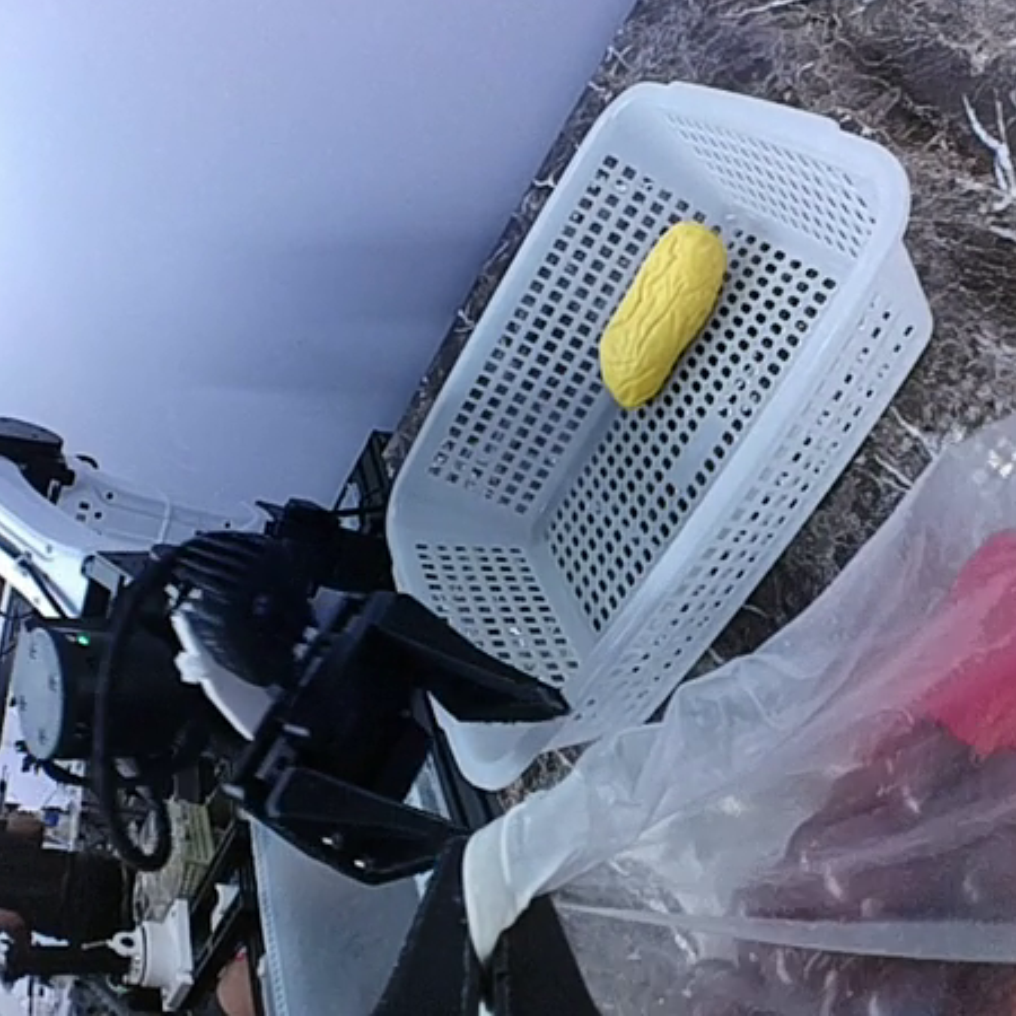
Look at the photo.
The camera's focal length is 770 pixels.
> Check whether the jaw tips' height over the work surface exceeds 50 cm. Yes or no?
No
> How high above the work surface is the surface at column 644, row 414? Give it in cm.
0.0 cm
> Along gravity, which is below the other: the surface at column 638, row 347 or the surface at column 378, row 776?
The surface at column 638, row 347
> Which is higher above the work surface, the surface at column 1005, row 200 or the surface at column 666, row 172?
The surface at column 666, row 172
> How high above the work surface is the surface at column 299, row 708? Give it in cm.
22.0 cm
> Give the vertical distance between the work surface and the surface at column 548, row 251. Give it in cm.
9.2 cm
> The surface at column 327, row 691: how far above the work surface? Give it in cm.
21.1 cm
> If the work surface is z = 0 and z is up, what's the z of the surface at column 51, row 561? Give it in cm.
31.9 cm
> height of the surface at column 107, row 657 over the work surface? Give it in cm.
28.6 cm
